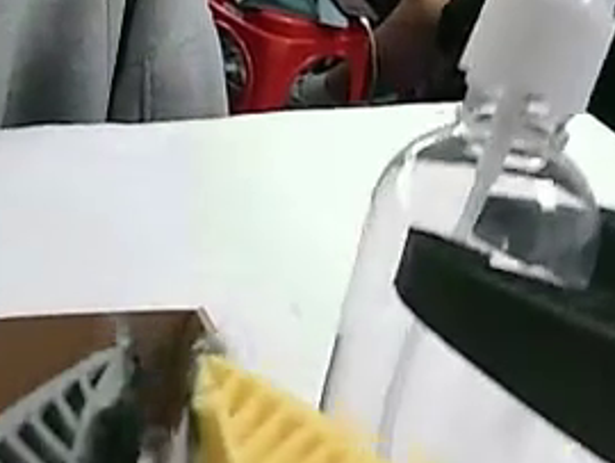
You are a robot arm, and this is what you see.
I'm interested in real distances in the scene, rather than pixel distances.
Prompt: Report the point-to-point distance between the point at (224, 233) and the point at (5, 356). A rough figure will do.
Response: 210 mm

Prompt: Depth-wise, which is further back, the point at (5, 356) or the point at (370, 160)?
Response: The point at (370, 160)

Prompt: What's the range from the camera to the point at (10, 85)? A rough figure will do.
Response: 679 mm

